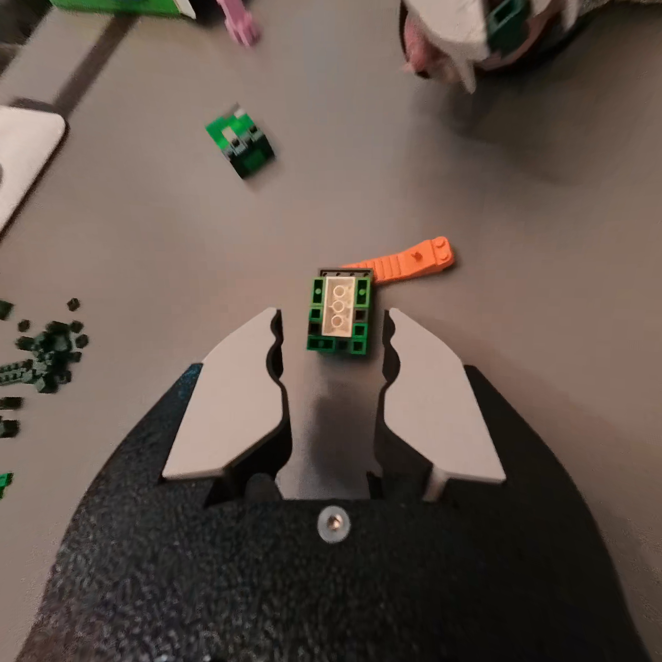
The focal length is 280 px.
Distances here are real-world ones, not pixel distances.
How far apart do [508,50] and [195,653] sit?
16.0 centimetres

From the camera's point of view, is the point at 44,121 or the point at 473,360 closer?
the point at 473,360

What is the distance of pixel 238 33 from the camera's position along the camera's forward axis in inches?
10.00

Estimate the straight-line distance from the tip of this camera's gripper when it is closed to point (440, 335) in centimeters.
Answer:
6.1

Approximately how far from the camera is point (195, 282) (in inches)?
7.97

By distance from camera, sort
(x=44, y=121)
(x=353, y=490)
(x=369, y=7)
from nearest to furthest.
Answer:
1. (x=353, y=490)
2. (x=369, y=7)
3. (x=44, y=121)

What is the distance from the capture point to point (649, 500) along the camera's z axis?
11.4cm

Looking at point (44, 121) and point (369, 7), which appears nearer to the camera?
point (369, 7)

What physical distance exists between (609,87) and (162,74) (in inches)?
14.57

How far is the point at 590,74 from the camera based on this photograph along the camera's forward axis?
167 mm

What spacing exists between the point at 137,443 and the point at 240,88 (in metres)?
0.30

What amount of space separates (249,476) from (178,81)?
0.37 metres

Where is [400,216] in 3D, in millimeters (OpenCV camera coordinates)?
(44, -72, 175)

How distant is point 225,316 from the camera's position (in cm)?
18.9

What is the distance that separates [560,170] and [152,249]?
0.28 metres

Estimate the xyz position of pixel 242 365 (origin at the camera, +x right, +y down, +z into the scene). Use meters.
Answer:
(-0.029, 0.011, 0.091)

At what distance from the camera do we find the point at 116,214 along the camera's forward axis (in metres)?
0.24

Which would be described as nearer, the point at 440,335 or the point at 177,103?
the point at 440,335

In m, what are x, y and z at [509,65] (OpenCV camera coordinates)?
(0.114, -0.169, 0.177)

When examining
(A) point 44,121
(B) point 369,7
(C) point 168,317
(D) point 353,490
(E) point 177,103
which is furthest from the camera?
(A) point 44,121

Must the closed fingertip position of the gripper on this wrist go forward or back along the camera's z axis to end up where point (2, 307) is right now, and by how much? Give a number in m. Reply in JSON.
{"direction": "forward", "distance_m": 0.097}

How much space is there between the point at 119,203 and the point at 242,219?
131 millimetres

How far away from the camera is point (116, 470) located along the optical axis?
6.1 centimetres

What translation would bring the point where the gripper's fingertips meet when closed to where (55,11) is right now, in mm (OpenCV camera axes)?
(-375, -424, 234)

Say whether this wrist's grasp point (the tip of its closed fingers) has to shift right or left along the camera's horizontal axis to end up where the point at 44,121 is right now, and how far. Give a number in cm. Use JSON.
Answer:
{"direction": "left", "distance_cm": 31.4}

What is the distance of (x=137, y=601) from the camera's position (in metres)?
0.04

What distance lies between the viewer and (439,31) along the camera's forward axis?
0.324 feet
